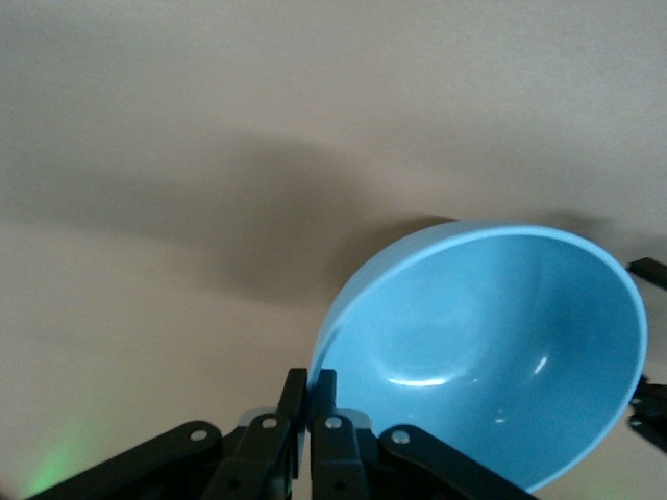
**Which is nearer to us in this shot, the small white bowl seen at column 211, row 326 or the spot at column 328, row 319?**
Small white bowl not visible.

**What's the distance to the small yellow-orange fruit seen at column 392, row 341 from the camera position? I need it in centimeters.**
No small yellow-orange fruit in this image.

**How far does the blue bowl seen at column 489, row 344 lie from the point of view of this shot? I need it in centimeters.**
Approximately 20.1 cm.

